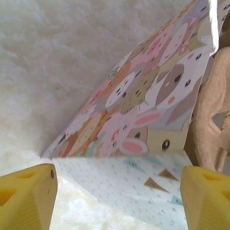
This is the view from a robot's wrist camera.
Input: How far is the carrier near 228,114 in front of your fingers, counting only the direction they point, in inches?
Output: Estimated 3.0 inches.
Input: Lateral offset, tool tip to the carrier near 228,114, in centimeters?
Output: From here, 8.2 centimeters right.
